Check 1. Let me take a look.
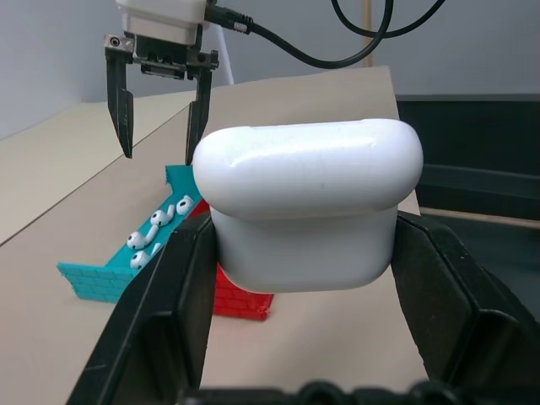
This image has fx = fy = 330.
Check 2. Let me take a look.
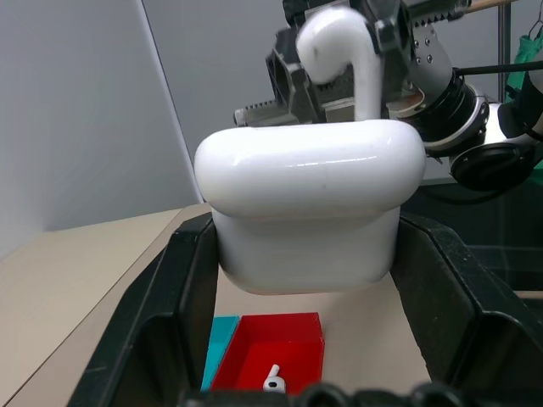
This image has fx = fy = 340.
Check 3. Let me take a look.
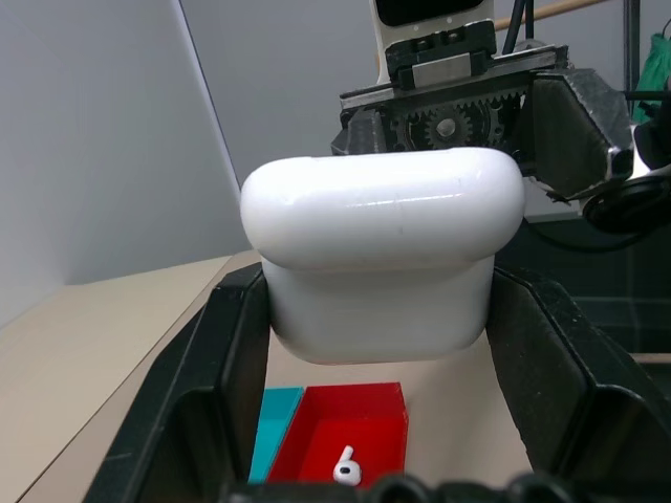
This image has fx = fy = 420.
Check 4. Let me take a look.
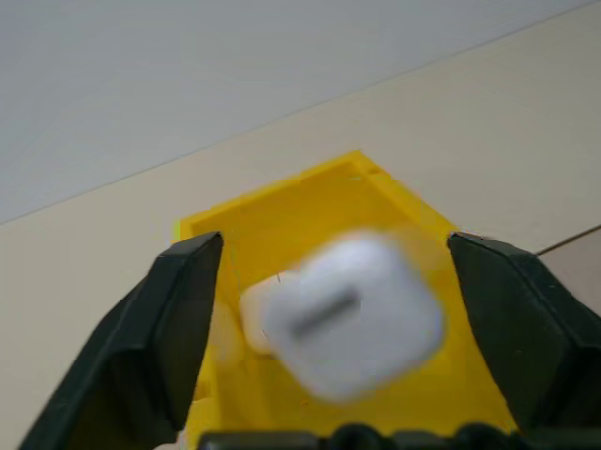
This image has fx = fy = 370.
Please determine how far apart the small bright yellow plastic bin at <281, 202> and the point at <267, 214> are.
1.0 centimeters
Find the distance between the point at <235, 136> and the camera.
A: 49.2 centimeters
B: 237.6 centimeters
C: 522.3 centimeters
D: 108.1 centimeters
A
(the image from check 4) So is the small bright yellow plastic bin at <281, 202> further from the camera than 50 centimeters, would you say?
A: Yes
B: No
B
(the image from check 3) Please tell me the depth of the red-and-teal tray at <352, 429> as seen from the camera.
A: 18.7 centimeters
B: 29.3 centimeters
B
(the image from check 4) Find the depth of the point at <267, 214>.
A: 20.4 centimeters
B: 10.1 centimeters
A
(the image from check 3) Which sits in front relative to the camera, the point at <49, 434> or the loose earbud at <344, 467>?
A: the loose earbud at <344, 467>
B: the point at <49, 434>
A
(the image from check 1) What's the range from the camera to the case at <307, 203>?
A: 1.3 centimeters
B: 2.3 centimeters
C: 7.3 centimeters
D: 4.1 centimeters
C
